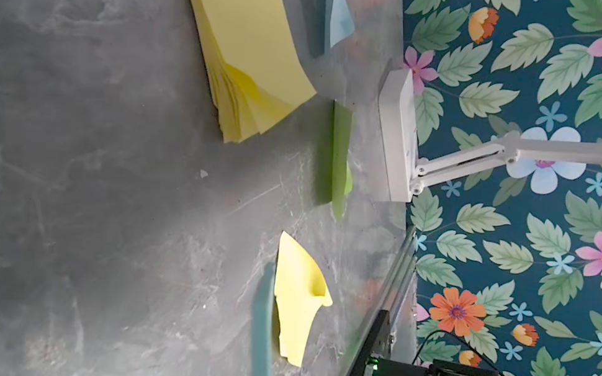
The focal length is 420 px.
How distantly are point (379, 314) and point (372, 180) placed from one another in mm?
157

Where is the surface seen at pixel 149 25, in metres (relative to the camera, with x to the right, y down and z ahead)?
(-0.060, -0.058, 0.166)

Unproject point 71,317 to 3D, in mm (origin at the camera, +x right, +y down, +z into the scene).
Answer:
(-77, 41, 130)

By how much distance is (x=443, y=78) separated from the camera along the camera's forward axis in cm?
63.7

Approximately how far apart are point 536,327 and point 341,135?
0.548m

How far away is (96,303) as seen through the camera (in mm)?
139

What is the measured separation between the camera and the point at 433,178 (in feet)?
1.734

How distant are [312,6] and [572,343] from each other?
0.654m

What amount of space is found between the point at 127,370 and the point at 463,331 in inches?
27.72

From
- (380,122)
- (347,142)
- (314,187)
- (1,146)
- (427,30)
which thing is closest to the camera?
(1,146)

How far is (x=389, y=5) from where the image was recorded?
19.69 inches

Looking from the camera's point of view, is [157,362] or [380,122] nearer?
[157,362]

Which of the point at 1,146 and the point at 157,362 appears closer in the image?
the point at 1,146

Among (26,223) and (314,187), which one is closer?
(26,223)

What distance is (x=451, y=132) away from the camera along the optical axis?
2.150 ft

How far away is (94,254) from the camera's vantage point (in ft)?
0.455

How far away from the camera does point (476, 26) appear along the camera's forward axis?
604 millimetres

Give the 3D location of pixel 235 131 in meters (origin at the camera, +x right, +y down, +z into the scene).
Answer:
(-0.033, -0.024, 0.205)

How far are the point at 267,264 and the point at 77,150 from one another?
13.8 centimetres

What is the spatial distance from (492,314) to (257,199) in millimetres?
614

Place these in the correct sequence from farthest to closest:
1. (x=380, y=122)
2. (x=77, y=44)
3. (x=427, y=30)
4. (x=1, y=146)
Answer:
1. (x=427, y=30)
2. (x=380, y=122)
3. (x=77, y=44)
4. (x=1, y=146)

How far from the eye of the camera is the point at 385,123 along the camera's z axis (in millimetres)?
488

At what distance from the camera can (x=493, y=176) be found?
65.0 centimetres
